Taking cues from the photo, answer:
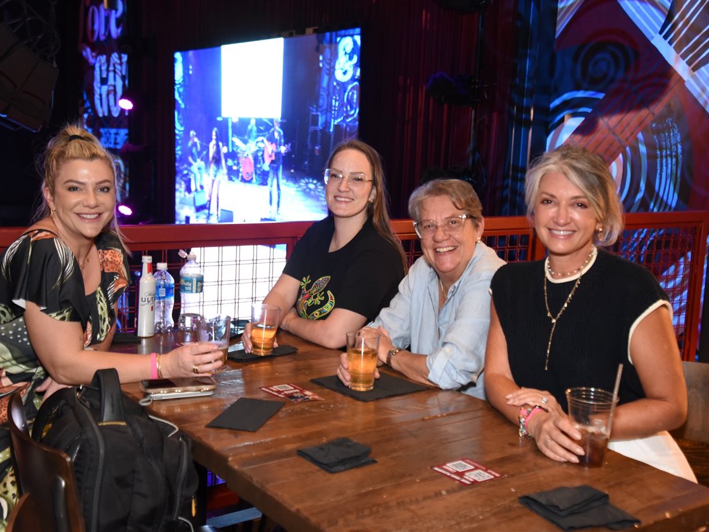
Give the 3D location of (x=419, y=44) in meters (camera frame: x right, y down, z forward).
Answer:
(0.52, -1.77, 6.00)

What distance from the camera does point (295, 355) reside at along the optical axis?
99.3 inches

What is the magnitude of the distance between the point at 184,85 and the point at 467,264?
23.1 ft

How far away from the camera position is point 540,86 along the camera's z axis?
5514 millimetres

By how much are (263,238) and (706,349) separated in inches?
119

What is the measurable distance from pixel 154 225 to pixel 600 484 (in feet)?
7.18

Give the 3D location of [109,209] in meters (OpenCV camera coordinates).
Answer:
(-0.78, -0.18, 2.37)

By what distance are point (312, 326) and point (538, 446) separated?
1152 mm

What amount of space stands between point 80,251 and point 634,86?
13.2ft

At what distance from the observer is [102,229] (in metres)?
2.57

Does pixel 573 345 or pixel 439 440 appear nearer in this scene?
pixel 439 440

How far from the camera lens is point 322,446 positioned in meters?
1.66

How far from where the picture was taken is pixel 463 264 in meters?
2.50

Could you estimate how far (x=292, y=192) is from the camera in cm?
702

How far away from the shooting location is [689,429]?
2.30 m

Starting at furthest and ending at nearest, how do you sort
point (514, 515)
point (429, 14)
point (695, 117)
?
point (429, 14)
point (695, 117)
point (514, 515)

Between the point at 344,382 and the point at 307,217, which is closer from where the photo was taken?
the point at 344,382

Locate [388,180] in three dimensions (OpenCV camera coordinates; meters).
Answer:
(0.29, -0.73, 6.38)

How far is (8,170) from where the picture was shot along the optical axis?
1172cm

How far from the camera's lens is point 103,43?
32.8 feet

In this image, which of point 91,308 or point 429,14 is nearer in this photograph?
point 91,308

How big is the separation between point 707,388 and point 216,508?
6.35ft

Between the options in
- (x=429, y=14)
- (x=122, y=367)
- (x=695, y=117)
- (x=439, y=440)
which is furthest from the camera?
(x=429, y=14)
